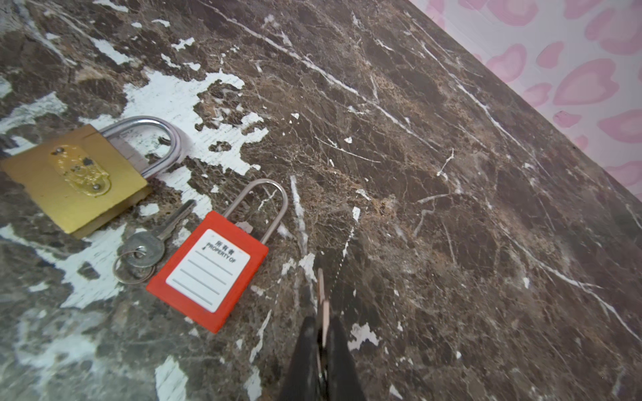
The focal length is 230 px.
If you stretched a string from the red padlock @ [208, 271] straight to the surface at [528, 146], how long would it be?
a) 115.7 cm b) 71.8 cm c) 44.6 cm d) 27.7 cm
c
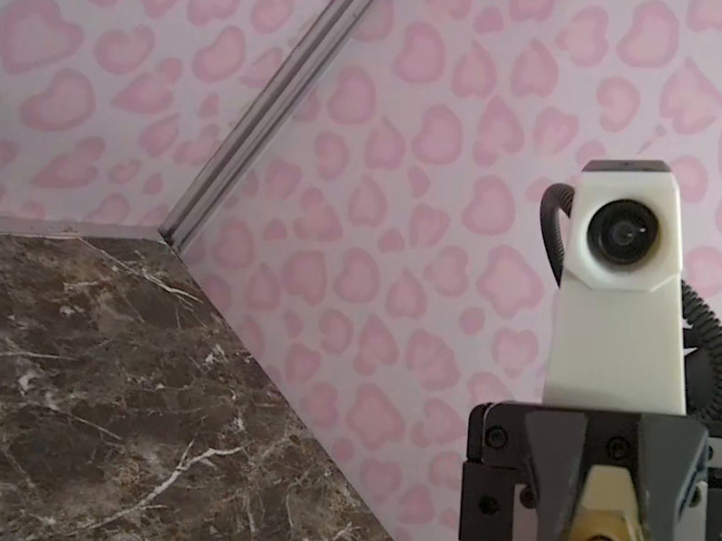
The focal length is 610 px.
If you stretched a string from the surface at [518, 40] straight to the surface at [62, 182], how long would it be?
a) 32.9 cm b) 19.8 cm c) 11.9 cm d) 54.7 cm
d
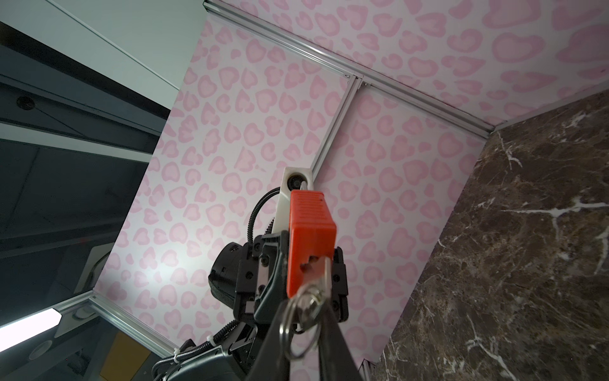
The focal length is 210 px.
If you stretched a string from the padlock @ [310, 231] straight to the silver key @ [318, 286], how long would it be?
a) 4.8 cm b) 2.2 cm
b
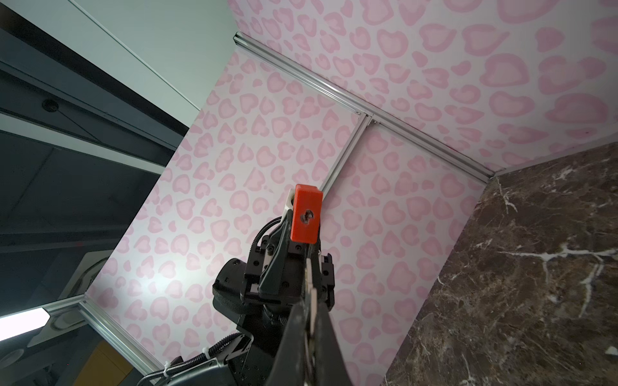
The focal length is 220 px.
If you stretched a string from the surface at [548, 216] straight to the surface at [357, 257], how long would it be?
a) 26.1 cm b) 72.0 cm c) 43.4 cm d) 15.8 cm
c
